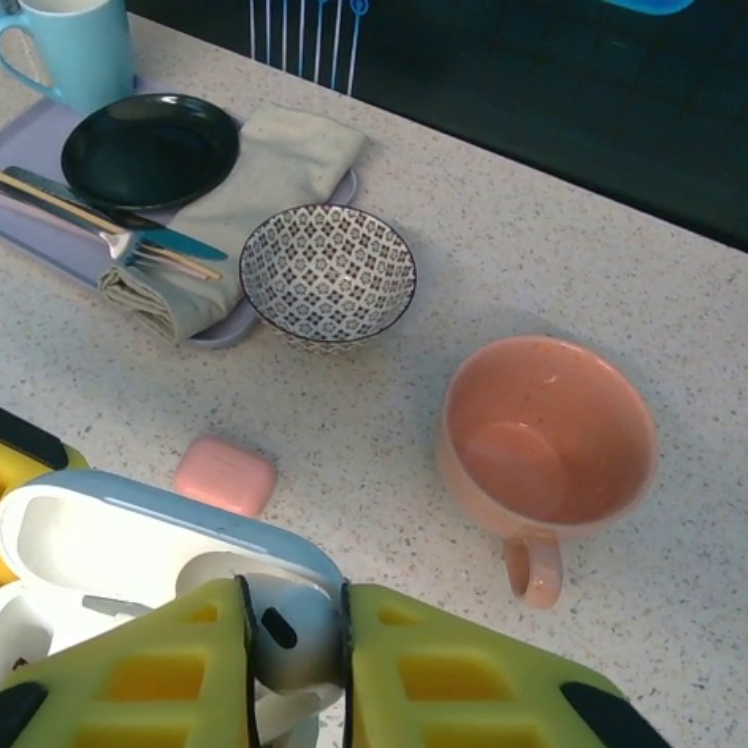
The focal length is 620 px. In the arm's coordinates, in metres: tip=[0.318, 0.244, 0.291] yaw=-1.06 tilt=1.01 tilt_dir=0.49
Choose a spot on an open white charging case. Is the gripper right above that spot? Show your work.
Open white charging case: pixel (141, 545)
Going straight down, the gripper lands at: (299, 617)
Error right in the picture ≈ -0.024 m
Error up in the picture ≈ 0.010 m
Picture right, in the arm's axes = (cos(yaw), sin(yaw)) = (cos(-1.06), sin(-1.06)) = (0.489, -0.872)
Picture up, in the arm's axes = (-sin(yaw), cos(yaw)) = (0.872, 0.489)
Move = error right × picture right + error up × picture up = -0.024 × (0.489, -0.872) + 0.010 × (0.872, 0.489) = (-0.003, 0.026) m
Goal = tip + move = (0.318, 0.244) + (-0.003, 0.026) = (0.315, 0.270) m
Distance to move = √((-0.003)² + 0.026²) = 0.026 m
Lined up (within 0.02 m)? 0.026 ≥ 0.02, so no
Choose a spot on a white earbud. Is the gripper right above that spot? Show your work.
White earbud: pixel (292, 633)
Going straight down, the gripper lands at: (299, 617)
Error right in the picture ≈ -0.001 m
Error up in the picture ≈ -0.004 m
Picture right, in the arm's axes = (cos(yaw), sin(yaw)) = (cos(-1.06), sin(-1.06)) = (0.489, -0.872)
Picture up, in the arm's axes = (-sin(yaw), cos(yaw)) = (0.872, 0.489)
Move = error right × picture right + error up × picture up = -0.001 × (0.489, -0.872) + (-0.004) × (0.872, 0.489) = (-0.004, -0.001) m
Goal = tip + move = (0.318, 0.244) + (-0.004, -0.001) = (0.314, 0.243) m
Distance to move = √((-0.004)² + (-0.001)²) = 0.004 m
Lined up (within 0.02 m)? 0.004 < 0.02, so yes
